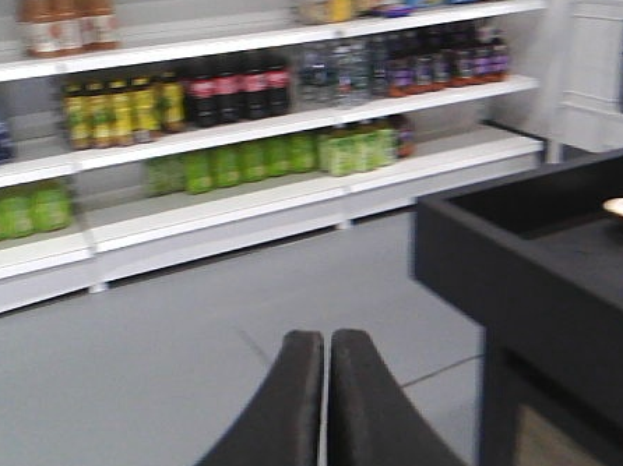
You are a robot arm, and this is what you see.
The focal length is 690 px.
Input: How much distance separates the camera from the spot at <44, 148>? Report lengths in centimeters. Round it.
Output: Somewhere near 227 cm.
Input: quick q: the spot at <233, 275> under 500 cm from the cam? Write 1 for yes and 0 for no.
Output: 1
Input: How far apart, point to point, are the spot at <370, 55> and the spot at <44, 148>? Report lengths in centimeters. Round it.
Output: It's about 121 cm.
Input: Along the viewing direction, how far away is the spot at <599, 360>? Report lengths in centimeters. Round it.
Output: Looks like 56 cm.
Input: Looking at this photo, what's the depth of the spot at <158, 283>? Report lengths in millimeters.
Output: About 2257 mm from the camera.
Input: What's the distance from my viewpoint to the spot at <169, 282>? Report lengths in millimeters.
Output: The camera is 2263 mm from the spot at <169, 282>.
